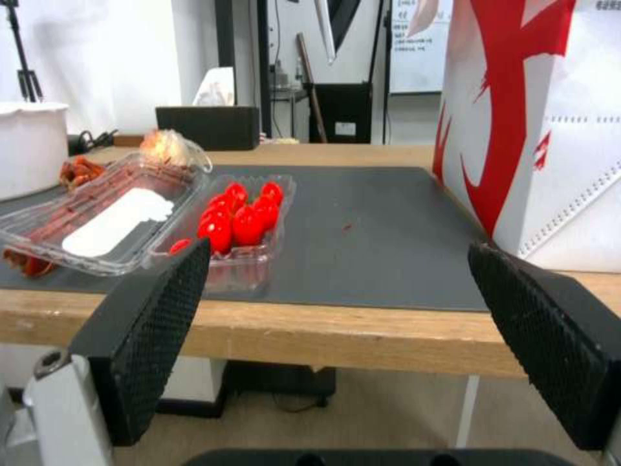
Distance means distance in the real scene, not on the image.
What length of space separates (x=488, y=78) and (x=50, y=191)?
23.83 inches

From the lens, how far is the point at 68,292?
9.88 inches

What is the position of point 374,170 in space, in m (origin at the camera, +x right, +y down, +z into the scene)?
(0.113, -0.087, 0.574)

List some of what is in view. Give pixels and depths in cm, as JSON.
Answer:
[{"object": "red-and-white takeout bag", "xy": [537, 130], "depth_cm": 24.2}]

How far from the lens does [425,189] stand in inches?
18.37

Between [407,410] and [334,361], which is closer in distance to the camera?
[334,361]

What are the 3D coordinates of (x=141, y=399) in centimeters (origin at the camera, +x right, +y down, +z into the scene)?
(-5.1, 3.7, 9.3)

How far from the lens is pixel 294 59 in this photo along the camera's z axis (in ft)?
8.476

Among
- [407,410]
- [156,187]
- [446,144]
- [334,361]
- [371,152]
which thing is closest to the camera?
[334,361]

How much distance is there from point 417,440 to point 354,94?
2093 mm

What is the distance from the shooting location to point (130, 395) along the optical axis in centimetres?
8.7

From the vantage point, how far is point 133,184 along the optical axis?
0.357 m

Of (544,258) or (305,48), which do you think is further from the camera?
(305,48)

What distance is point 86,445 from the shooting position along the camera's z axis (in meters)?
0.072

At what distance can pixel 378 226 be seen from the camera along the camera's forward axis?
13.80 inches

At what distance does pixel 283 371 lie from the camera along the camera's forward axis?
4.060 ft

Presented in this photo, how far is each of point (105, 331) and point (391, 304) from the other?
18.5 centimetres

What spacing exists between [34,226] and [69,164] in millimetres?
255
